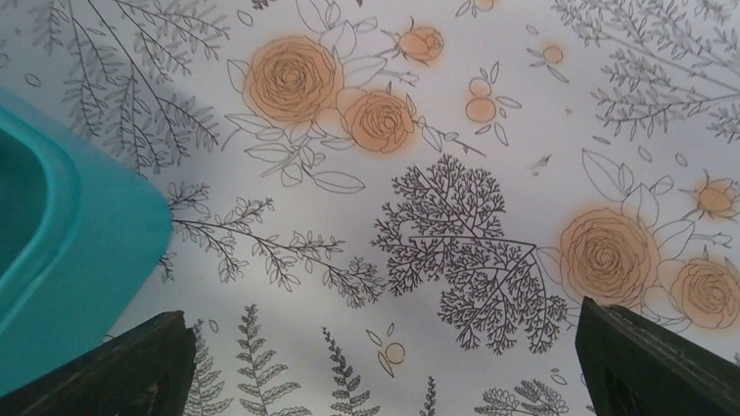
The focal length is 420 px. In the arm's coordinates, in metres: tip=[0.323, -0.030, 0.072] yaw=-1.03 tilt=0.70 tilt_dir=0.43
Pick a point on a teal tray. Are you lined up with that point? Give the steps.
Teal tray: at (70, 217)
Spot straight below the gripper: (381, 318)
Gap right in the image ≈ -0.083 m
Gap up in the image ≈ 0.027 m
Image right, in the arm's axes = (cos(yaw), sin(yaw)) = (cos(-1.03), sin(-1.03)) = (0.515, -0.857)
Image up, in the arm's axes = (-sin(yaw), cos(yaw)) = (0.857, 0.515)
Move = gap right * image right + gap up * image up = -0.083 * (0.515, -0.857) + 0.027 * (0.857, 0.515) = (-0.020, 0.085) m
Goal = tip + move = (0.323, -0.030) + (-0.020, 0.085) = (0.303, 0.055) m
Distance to move = sqrt((-0.020)^2 + 0.085^2) = 0.087 m
Lined up (within 0.02 m)? 0.087 >= 0.02, so no
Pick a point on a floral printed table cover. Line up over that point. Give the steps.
Floral printed table cover: at (457, 136)
Spot straight below the gripper: (381, 318)
Gap right in the image ≈ 0.031 m
Gap up in the image ≈ 0.071 m
Image right, in the arm's axes = (cos(yaw), sin(yaw)) = (cos(-1.03), sin(-1.03)) = (0.515, -0.857)
Image up, in the arm's axes = (-sin(yaw), cos(yaw)) = (0.857, 0.515)
Move = gap right * image right + gap up * image up = 0.031 * (0.515, -0.857) + 0.071 * (0.857, 0.515) = (0.077, 0.010) m
Goal = tip + move = (0.323, -0.030) + (0.077, 0.010) = (0.400, -0.020) m
Distance to move = sqrt(0.077^2 + 0.010^2) = 0.078 m
Lined up before moving (within 0.02 m)? 0.078 >= 0.02, so no
